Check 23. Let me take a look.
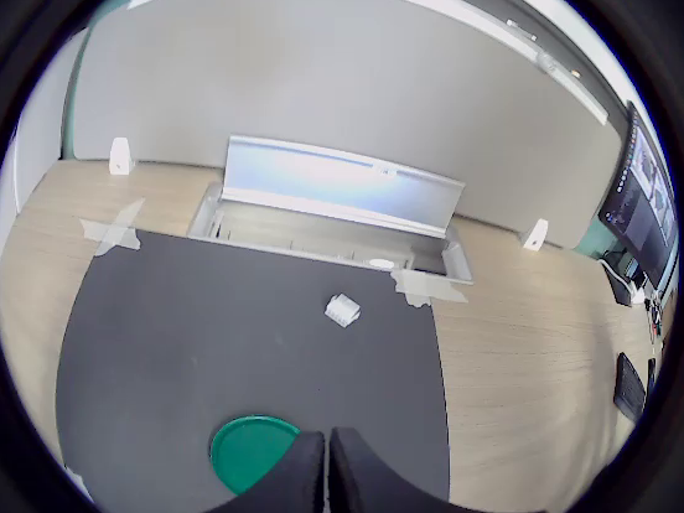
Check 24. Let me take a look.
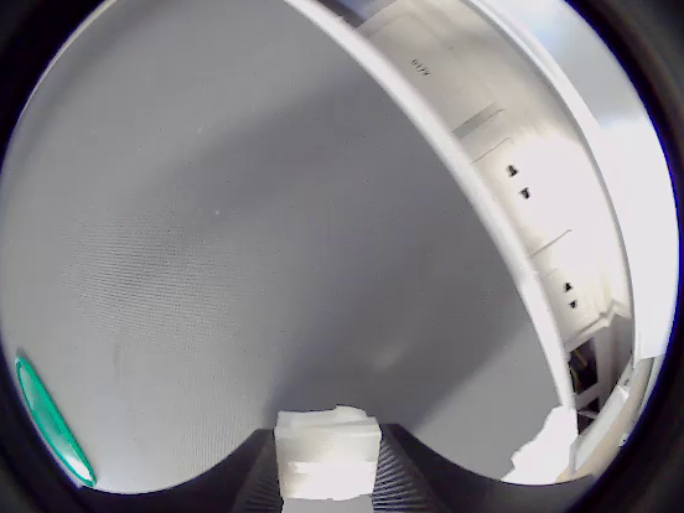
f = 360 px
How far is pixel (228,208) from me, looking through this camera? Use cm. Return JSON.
{"value_cm": 7.7}
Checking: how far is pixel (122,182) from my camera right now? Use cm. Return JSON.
{"value_cm": 7.4}
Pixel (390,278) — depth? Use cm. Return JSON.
{"value_cm": 8.0}
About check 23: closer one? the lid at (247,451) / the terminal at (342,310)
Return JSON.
{"value": "lid"}
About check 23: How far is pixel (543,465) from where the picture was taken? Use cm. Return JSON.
{"value_cm": 23.3}
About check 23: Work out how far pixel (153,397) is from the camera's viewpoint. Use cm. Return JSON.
{"value_cm": 21.9}
